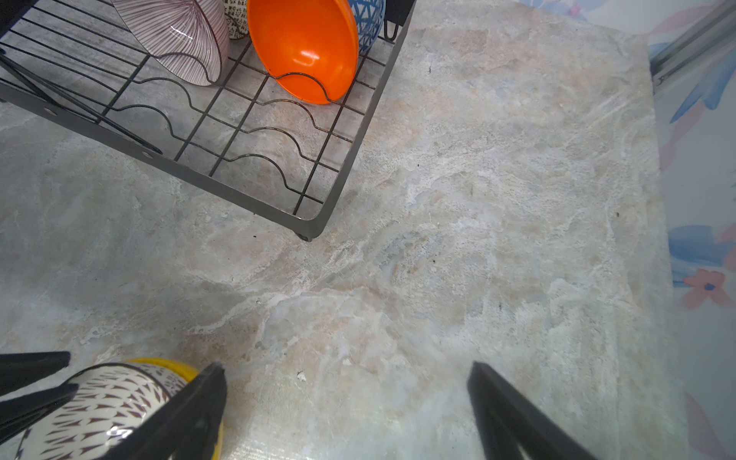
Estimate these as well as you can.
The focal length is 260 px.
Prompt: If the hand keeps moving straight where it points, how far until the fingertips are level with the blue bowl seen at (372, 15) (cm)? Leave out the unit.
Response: 25.2

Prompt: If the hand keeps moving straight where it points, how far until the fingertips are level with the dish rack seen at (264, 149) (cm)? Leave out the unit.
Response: 23.0

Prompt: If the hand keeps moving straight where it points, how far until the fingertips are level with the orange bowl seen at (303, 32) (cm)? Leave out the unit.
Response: 25.3

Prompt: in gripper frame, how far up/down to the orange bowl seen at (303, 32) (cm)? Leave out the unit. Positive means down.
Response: -13.7

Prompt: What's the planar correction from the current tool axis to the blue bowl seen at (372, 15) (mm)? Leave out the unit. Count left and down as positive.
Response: [-27, -151]

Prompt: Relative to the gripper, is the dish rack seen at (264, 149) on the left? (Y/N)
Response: Y.

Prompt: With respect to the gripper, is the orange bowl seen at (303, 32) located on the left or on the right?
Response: left

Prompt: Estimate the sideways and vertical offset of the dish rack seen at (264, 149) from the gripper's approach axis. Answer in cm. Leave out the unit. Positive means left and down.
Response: [8.8, -3.4]

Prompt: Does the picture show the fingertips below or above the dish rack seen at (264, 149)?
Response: Below.

